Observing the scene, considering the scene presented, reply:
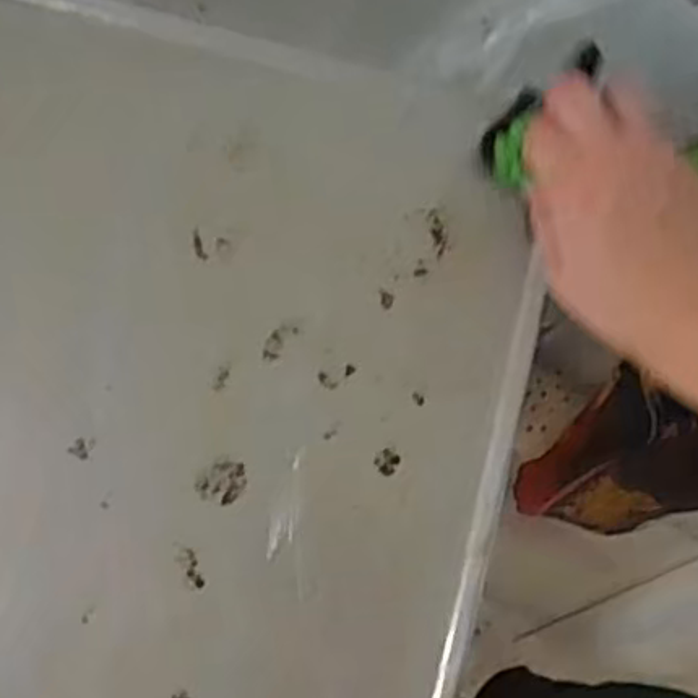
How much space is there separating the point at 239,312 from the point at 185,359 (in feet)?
0.116

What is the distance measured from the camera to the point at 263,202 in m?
0.512

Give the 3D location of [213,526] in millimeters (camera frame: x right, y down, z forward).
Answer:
(-66, 88, 480)

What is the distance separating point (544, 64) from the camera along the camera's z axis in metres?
0.531

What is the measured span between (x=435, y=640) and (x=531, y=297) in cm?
17.7

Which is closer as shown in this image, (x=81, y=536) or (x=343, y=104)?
(x=81, y=536)

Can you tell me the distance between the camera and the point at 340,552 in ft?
1.575

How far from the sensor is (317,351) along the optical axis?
500mm

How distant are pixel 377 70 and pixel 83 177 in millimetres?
157

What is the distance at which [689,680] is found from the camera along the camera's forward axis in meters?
1.263

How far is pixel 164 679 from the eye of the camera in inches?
18.26

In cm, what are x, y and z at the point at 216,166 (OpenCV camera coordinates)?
(-6.5, -8.7, 51.3)

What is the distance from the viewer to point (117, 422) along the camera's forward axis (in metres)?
0.485

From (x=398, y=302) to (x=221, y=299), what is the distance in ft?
0.289

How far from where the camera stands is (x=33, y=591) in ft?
1.517

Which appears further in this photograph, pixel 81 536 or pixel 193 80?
pixel 193 80

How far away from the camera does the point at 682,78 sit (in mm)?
530

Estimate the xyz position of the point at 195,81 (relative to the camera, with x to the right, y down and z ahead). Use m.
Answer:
(-0.075, -0.128, 0.519)

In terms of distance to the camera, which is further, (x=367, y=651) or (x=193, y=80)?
(x=193, y=80)

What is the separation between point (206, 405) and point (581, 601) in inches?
35.80

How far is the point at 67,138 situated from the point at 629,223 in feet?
0.885
